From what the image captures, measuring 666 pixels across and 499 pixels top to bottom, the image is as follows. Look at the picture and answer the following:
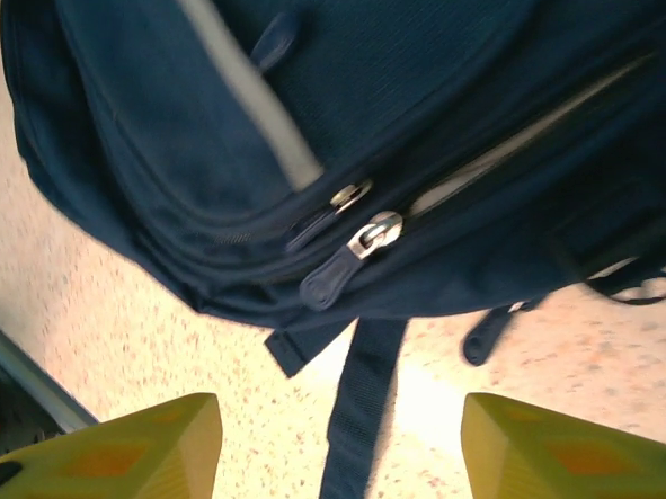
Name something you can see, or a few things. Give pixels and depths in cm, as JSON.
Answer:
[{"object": "bag", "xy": [423, 78], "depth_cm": 12.4}, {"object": "dark strap", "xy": [361, 416], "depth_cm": 21.1}]

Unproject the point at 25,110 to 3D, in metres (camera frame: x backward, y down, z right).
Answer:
(-0.225, -0.071, -0.158)

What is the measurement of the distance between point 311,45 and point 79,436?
122 millimetres

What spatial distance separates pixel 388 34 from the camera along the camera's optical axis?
0.129 metres

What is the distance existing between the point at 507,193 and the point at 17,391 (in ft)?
1.453

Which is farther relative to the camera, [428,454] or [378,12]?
[428,454]

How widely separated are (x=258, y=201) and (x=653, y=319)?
0.145 meters

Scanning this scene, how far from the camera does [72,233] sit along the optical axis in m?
0.338

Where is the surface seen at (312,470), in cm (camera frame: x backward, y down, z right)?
(-23.2, 11.7, -1.1)

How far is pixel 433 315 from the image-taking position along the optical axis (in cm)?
15.7

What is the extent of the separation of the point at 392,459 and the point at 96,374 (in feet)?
0.787

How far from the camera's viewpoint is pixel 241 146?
15.1 centimetres

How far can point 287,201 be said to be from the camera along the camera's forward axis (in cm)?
14.1

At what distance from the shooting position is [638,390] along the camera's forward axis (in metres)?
0.157

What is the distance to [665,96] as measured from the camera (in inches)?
4.48

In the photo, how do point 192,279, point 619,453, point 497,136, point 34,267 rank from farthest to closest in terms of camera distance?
point 34,267 > point 192,279 > point 497,136 > point 619,453

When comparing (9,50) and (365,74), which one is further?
(9,50)

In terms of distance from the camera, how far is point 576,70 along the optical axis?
117mm
